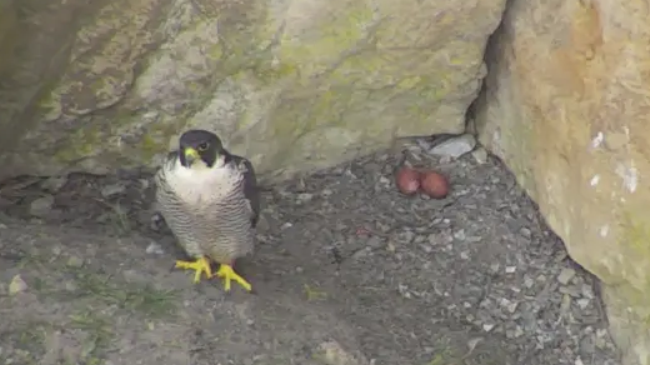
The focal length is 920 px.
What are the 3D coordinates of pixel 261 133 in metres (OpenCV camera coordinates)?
(-0.23, -0.18, 3.30)

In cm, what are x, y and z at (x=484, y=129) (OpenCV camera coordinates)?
(63, -21, 367)

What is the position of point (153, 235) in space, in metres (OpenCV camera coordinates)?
(-0.61, 0.19, 3.23)

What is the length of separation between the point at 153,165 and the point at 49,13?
0.77 meters

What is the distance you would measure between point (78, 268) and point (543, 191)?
1.64 meters

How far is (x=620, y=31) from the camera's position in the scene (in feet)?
8.90

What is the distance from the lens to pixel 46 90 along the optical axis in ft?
9.87

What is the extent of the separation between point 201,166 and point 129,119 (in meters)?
0.63

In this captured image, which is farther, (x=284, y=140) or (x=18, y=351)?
(x=284, y=140)

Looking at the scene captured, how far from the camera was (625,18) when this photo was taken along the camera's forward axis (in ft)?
8.80

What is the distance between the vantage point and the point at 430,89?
3464mm

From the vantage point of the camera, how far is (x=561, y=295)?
3.25m

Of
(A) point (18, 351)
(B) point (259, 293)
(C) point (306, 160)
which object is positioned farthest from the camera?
(C) point (306, 160)

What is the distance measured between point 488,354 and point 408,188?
77 centimetres

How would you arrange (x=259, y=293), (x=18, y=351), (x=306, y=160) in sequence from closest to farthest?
(x=18, y=351) → (x=259, y=293) → (x=306, y=160)

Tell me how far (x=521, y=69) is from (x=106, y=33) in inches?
56.4

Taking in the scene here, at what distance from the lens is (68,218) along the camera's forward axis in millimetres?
3175

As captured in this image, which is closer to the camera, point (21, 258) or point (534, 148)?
point (21, 258)

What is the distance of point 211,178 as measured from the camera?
2716mm

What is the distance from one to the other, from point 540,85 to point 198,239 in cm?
127

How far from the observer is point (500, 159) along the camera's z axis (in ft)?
11.9

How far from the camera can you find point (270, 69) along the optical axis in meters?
3.17

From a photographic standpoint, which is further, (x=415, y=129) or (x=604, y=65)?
(x=415, y=129)
